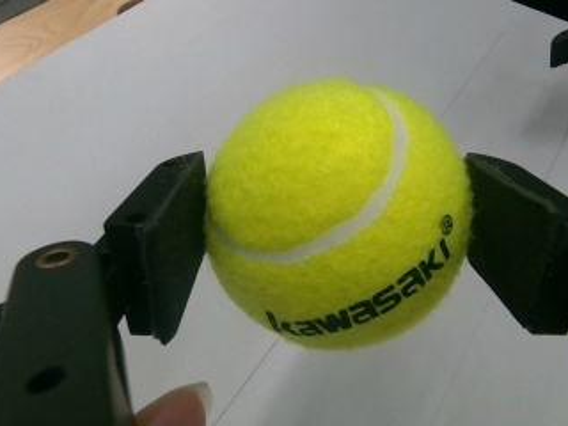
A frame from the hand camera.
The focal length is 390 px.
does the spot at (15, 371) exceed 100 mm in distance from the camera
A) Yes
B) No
B) No

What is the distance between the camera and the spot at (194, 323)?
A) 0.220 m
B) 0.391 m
A) 0.220 m

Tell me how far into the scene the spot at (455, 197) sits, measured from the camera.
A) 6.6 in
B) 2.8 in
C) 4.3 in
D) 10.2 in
B) 2.8 in

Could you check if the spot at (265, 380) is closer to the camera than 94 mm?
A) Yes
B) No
B) No

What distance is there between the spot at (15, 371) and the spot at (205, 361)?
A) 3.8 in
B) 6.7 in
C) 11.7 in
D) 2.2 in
B) 6.7 in

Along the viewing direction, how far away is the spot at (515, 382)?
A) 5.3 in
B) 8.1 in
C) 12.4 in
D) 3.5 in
B) 8.1 in

